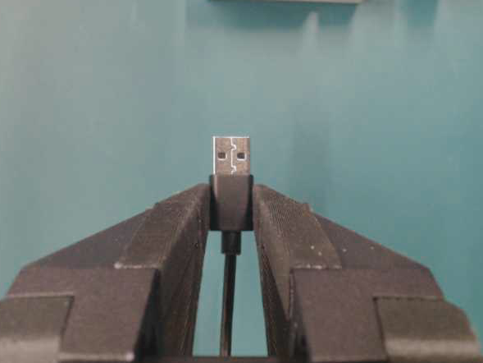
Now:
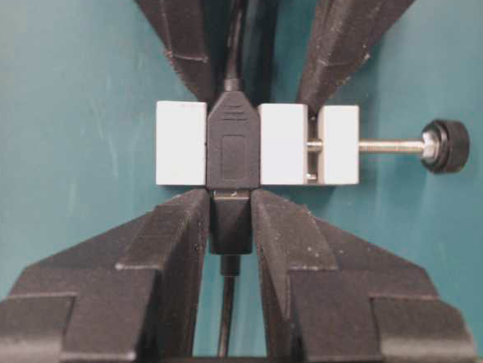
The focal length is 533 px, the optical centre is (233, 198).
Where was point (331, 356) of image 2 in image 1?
on the gripper
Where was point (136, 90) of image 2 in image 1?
out of view
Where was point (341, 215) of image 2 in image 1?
[362, 28]
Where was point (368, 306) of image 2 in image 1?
on the gripper
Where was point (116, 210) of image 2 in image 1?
[170, 18]
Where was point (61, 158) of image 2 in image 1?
out of view
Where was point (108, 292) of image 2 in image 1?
on the gripper
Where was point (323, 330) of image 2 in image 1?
on the gripper
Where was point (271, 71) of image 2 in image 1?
out of view
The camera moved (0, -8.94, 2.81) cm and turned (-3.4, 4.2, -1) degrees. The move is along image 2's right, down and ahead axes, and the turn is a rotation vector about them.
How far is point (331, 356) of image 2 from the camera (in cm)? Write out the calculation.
Same point in image 1: it moves with the camera, so can't triangulate
Depth ~ 6.4 cm
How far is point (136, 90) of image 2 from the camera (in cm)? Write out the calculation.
Same point in image 1: out of view, so can't triangulate
Depth ~ 18.1 cm
